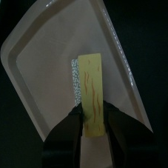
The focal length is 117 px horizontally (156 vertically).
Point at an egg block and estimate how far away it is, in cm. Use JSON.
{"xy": [90, 89], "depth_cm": 12.5}
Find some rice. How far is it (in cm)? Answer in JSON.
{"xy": [75, 80], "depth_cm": 14.3}
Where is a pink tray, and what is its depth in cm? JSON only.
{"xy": [44, 52], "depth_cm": 16.0}
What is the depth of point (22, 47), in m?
0.159
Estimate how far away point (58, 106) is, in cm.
17.1
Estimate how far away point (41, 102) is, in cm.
17.2
